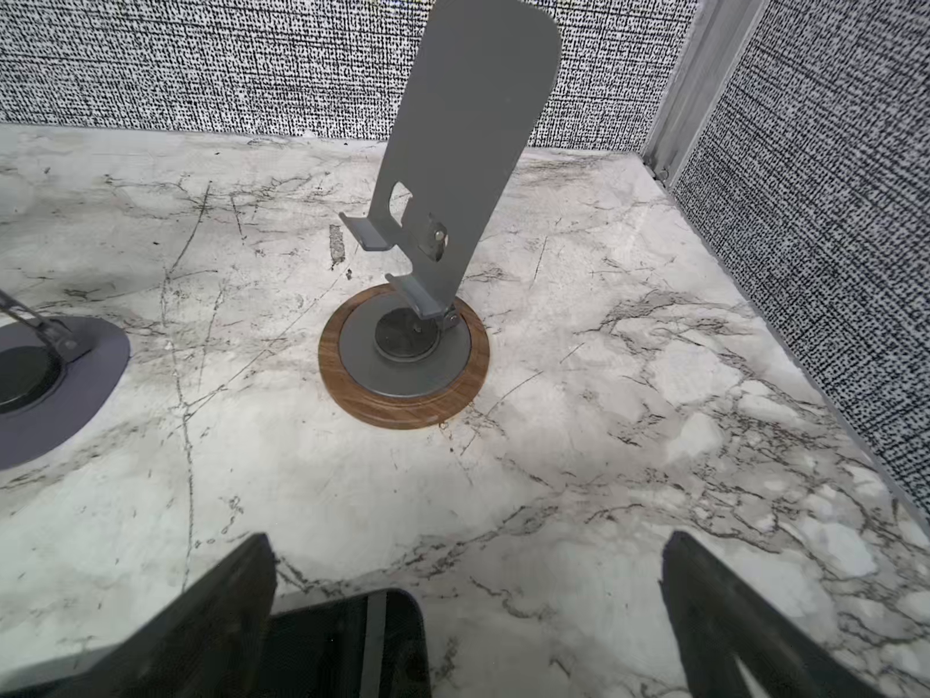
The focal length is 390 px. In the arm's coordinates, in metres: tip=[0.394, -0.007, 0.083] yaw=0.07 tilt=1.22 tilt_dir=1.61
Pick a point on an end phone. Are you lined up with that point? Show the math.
End phone: pixel (358, 641)
Where the gripper would land if it went straight down: (444, 616)
Offset right in the picture ~ -0.029 m
Offset up in the picture ~ -0.009 m
Picture right, in the arm's axes = (cos(yaw), sin(yaw)) = (cos(0.07), sin(0.07)) = (0.998, 0.070)
Picture up, in the arm's axes = (-sin(yaw), cos(yaw)) = (-0.070, 0.998)
Move = offset right * picture right + offset up * picture up = -0.029 * (0.998, 0.070) + (-0.009) * (-0.070, 0.998) = (-0.028, -0.011) m
New position = tip + move = (0.394, -0.007) + (-0.028, -0.011) = (0.366, -0.018) m
Length of the move = sqrt((-0.028)**2 + (-0.011)**2) = 0.030 m
Lined up (within 0.02 m)? 0.030 >= 0.02, so no
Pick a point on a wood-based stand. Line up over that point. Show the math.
Wood-based stand: pixel (455, 150)
Where the gripper would land if it went straight down: (444, 616)
Offset right in the picture ~ -0.006 m (measured parallel to the ground, though from here the point appears right of the landing spot)
Offset up in the picture ~ 0.118 m
Picture right, in the arm's axes = (cos(yaw), sin(yaw)) = (cos(0.07), sin(0.07)) = (0.998, 0.070)
Picture up, in the arm's axes = (-sin(yaw), cos(yaw)) = (-0.070, 0.998)
Move = offset right * picture right + offset up * picture up = -0.006 * (0.998, 0.070) + 0.118 * (-0.070, 0.998) = (-0.014, 0.117) m
New position = tip + move = (0.394, -0.007) + (-0.014, 0.117) = (0.380, 0.110) m
Length of the move = sqrt((-0.014)**2 + 0.117**2) = 0.118 m
Lined up already (within 0.02 m)? 0.118 >= 0.02, so no
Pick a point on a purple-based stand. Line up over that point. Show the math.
Purple-based stand: pixel (15, 387)
Where the gripper would land if it went straight down: (444, 616)
Offset right in the picture ~ -0.198 m
Offset up in the picture ~ 0.078 m
Picture right, in the arm's axes = (cos(yaw), sin(yaw)) = (cos(0.07), sin(0.07)) = (0.998, 0.070)
Picture up, in the arm's axes = (-sin(yaw), cos(yaw)) = (-0.070, 0.998)
Move = offset right * picture right + offset up * picture up = -0.198 * (0.998, 0.070) + 0.078 * (-0.070, 0.998) = (-0.203, 0.064) m
New position = tip + move = (0.394, -0.007) + (-0.203, 0.064) = (0.191, 0.057) m
Length of the move = sqrt((-0.203)**2 + 0.064**2) = 0.213 m
Lined up already (within 0.02 m)? 0.213 >= 0.02, so no
